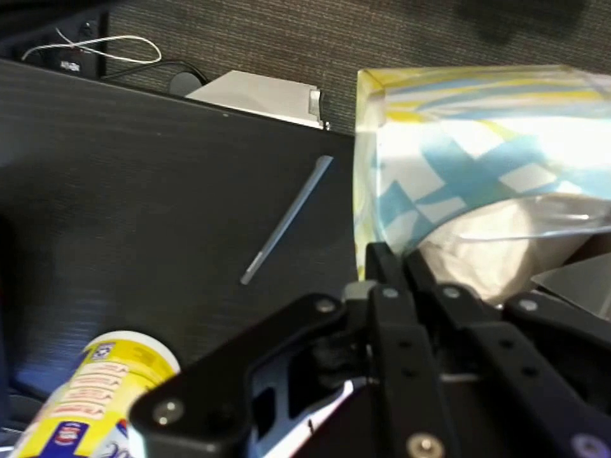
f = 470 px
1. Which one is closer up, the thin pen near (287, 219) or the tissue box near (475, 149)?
The tissue box is closer.
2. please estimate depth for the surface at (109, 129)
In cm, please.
40.5 centimetres, roughly.
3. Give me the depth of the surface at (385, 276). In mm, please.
Depth: 141 millimetres.
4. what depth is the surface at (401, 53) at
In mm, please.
1049 millimetres or so.
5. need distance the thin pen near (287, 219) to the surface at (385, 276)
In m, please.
I'd say 0.298 metres.
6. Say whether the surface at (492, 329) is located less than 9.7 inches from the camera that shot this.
yes
